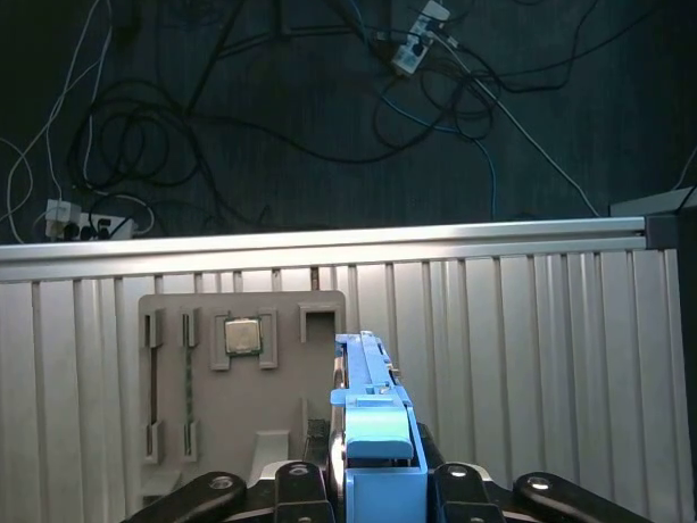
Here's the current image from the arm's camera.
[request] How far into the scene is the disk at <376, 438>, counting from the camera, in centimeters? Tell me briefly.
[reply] The estimated depth of the disk at <376, 438> from the camera is 11.2 centimeters.
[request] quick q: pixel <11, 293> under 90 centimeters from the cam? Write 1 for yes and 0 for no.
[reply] 1
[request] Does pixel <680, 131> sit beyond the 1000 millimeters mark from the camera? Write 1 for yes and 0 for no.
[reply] 1
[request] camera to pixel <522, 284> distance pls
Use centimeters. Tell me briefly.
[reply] Relative to the camera, pixel <522, 284> sits at a depth of 49.5 centimeters.
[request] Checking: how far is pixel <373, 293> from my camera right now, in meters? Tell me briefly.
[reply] The estimated depth of pixel <373, 293> from the camera is 0.478 meters.
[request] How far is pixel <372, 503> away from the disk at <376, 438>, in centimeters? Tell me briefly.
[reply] The distance of pixel <372, 503> from the disk at <376, 438> is about 1.5 centimeters.
